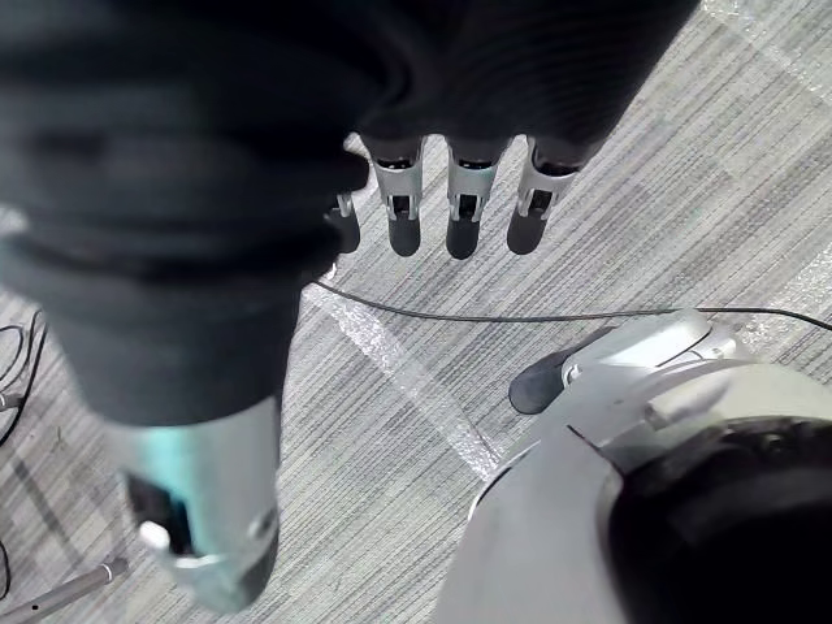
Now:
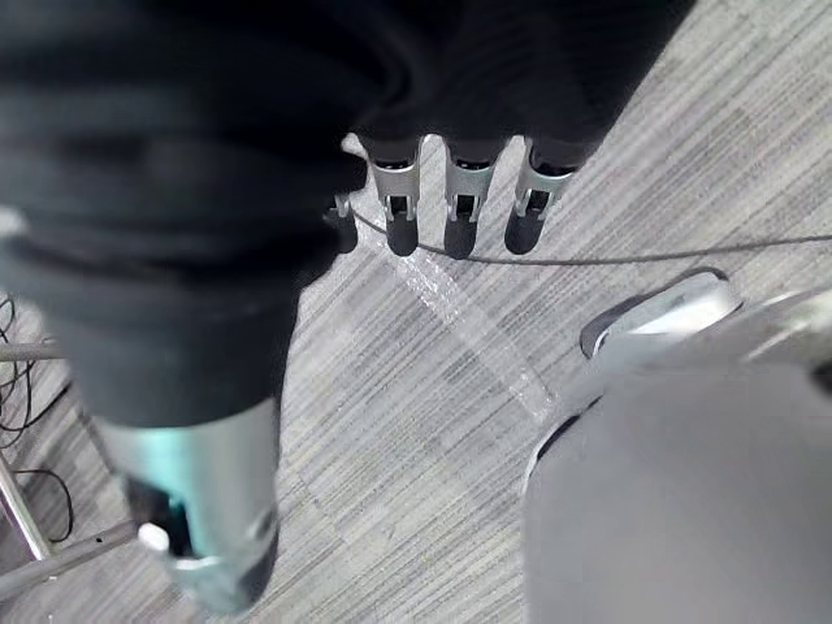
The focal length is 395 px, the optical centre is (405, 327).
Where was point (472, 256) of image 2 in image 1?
[411, 311]
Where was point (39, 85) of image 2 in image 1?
on the gripper
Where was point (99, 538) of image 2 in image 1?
[35, 605]
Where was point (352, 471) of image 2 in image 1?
[298, 523]
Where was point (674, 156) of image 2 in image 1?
[584, 226]
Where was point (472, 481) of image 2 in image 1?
[414, 530]
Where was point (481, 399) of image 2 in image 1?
[421, 449]
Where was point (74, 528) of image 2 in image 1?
[12, 587]
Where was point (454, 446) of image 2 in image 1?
[396, 496]
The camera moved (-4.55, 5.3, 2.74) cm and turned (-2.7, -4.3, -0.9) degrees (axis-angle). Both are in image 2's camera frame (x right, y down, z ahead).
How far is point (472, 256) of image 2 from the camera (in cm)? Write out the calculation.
Match in image 1: (411, 311)
Lens distortion: small
With the camera's turn undone = (411, 311) rotated by (2.7, 4.3, 0.9) degrees = (441, 293)
Disparity in y = 293 - 256 = 37 px
Pixels from centre = 293 - 327 = -34 px
Depth = (focal length × move down - pixels from centre × move ahead) / disparity = (395 × 5.3 - (-34) × 2.74) / 37 = (2093.5 - (-93.16)) / 37 = 2186.66 / 37 = 59.1 cm
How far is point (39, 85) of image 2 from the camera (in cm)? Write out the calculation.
Match in image 1: it moves with the camera, so can't triangulate
Depth by eye ≈ 3.7 cm
